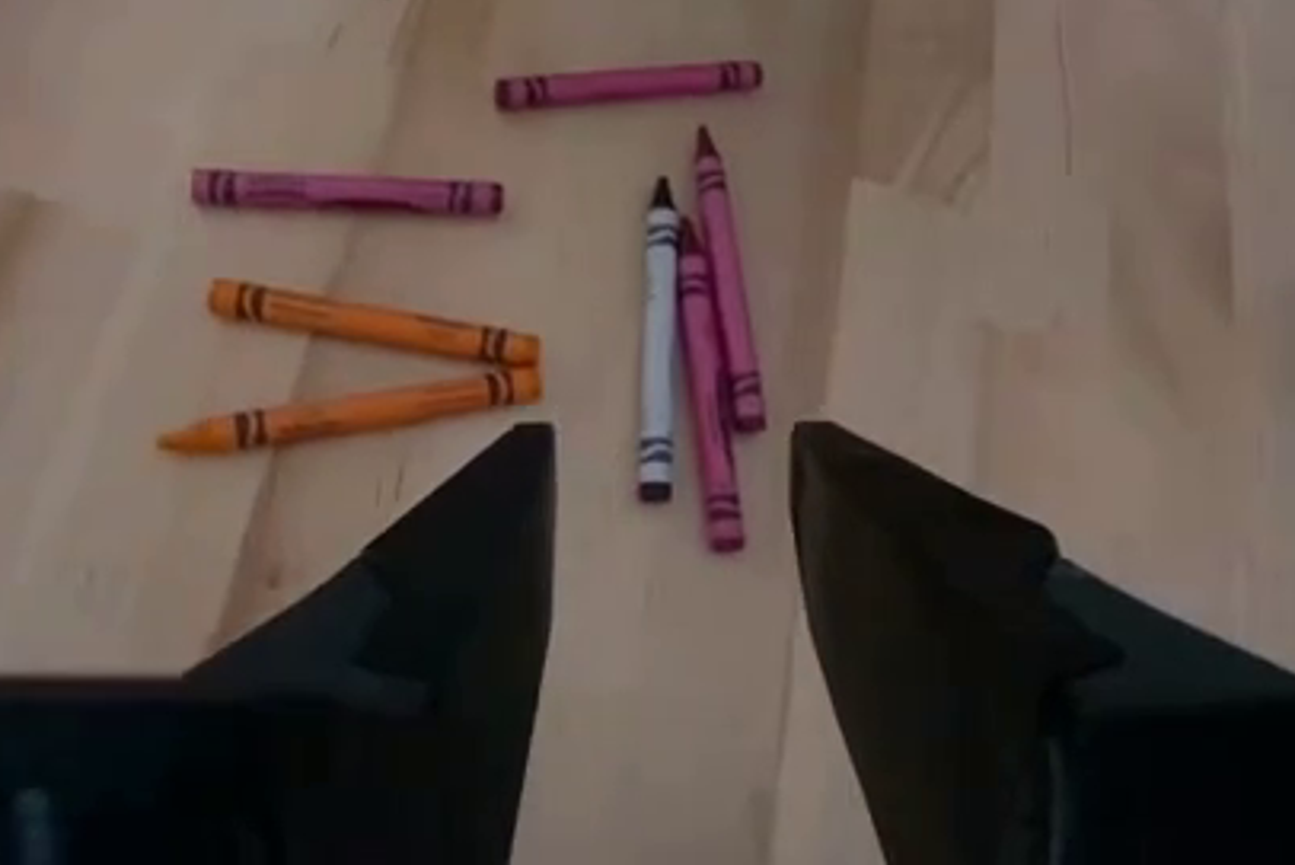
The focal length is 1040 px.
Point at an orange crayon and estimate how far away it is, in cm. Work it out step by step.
Position in the image: (508, 387)
Opposite edges: (161, 445), (542, 383)
Size in pixels = √((542 - 161)² + (445 - 383)²) = 386 px
Actual size ≈ 9.2 cm
Depth = focal length × actual size / size in pixels = 1040 × 9.2 / 386 = 24.8 cm
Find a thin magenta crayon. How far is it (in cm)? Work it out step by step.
Position in the image: (693, 269)
Opposite edges: (683, 221), (727, 550)
Size in pixels = √((727 - 683)² + (550 - 221)²) = 332 px
Actual size ≈ 9.1 cm
Depth = focal length × actual size / size in pixels = 1040 × 9.1 / 332 = 28.5 cm
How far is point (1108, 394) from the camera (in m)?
0.312
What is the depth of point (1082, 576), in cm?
7.2
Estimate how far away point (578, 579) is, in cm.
25.5
